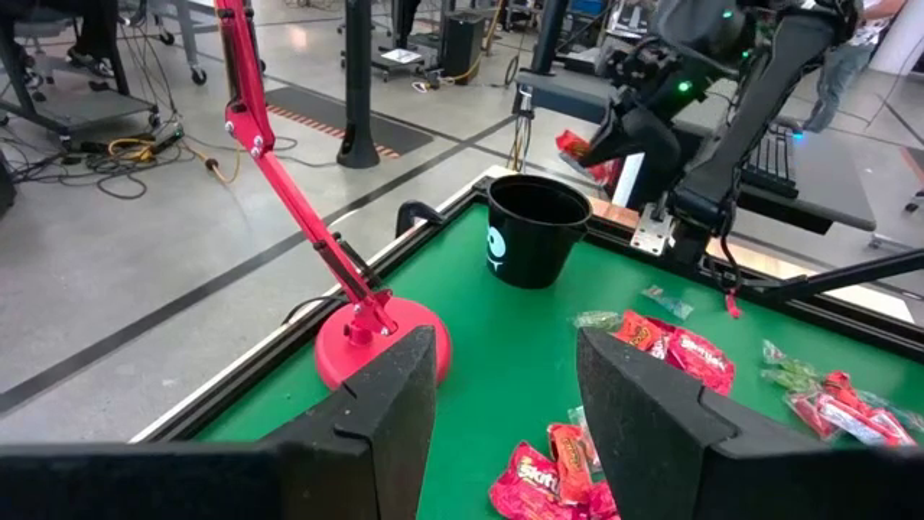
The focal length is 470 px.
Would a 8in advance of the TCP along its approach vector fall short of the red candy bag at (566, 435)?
yes

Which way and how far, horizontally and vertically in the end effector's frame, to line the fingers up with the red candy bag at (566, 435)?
The gripper should go 86mm right and 254mm down.

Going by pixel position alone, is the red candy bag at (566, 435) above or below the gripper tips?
The red candy bag at (566, 435) appears below the gripper tips in the shot.

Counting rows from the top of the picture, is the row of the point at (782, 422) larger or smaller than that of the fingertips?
The row number is larger for the point at (782, 422).

